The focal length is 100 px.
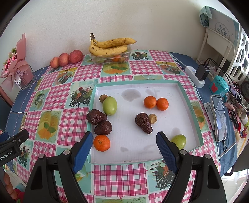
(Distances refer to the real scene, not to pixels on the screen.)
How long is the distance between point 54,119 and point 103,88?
0.656 feet

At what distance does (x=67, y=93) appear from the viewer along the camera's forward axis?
0.312 meters

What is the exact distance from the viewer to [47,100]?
29.9 cm

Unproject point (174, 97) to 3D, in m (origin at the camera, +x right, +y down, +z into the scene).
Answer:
(0.167, -0.033, 0.283)

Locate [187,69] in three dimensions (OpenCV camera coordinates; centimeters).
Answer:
(29.6, -17.9, 34.9)

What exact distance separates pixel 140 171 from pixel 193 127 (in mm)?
190

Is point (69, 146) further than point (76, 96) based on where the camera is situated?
No

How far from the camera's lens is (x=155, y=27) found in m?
0.359

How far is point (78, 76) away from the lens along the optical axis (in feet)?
1.154

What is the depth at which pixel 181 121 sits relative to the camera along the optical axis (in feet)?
0.781

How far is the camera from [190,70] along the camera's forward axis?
0.331 meters

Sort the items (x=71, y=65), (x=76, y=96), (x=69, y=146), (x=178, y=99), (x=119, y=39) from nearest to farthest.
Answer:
(x=69, y=146) < (x=178, y=99) < (x=76, y=96) < (x=119, y=39) < (x=71, y=65)

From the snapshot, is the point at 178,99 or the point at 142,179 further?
the point at 178,99

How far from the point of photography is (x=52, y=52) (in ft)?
1.342

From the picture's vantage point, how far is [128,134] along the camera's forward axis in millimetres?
228

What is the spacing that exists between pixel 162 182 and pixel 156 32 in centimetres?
62.8

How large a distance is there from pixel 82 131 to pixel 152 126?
0.614ft
